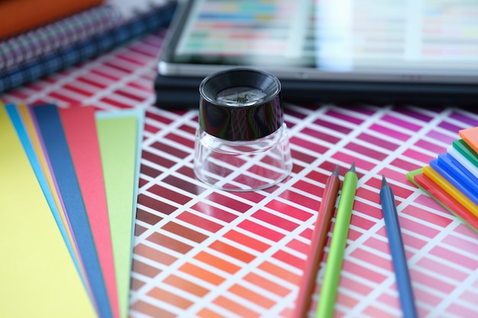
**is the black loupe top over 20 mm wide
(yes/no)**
yes

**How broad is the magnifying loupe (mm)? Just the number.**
40

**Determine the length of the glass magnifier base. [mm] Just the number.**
44

